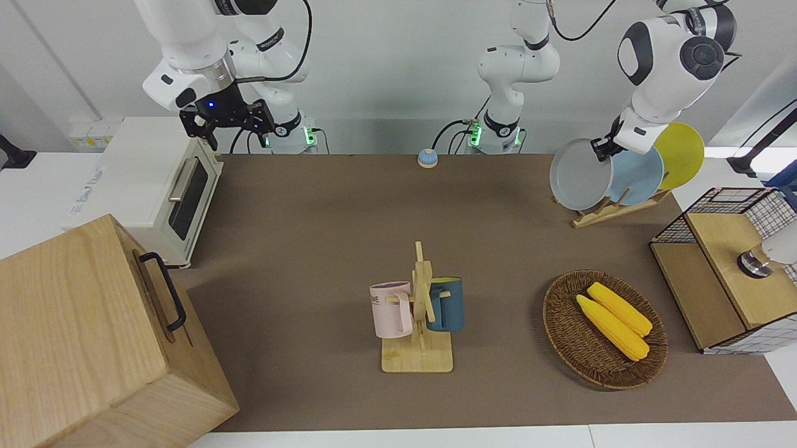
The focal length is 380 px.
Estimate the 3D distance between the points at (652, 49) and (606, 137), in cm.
21.7
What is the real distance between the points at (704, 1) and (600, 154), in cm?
31.9
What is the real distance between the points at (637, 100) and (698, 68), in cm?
11.8
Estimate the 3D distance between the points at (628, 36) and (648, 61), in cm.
6.4
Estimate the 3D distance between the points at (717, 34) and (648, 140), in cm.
19.5
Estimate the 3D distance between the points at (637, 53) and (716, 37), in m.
0.129
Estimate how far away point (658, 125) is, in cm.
71.8
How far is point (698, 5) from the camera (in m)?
0.678
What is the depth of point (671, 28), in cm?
64.4
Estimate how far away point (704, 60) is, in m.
0.599
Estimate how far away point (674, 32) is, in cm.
63.4
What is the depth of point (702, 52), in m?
0.601
